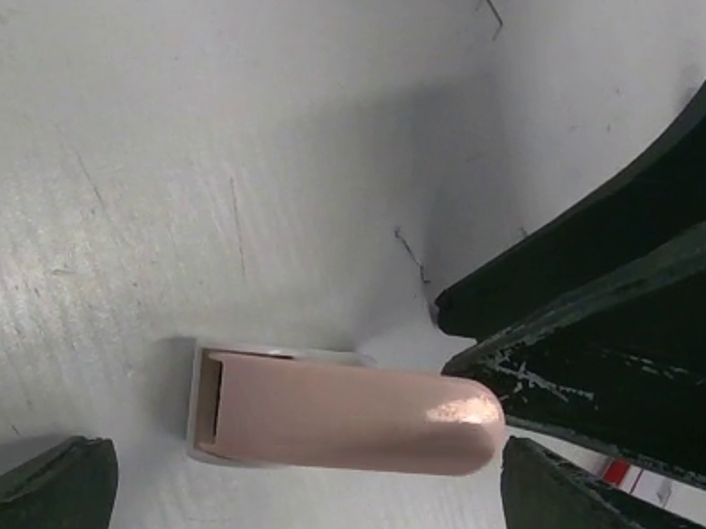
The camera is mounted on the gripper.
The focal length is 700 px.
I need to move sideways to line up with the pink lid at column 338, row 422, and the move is 7 mm right.
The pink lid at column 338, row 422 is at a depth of 146 mm.
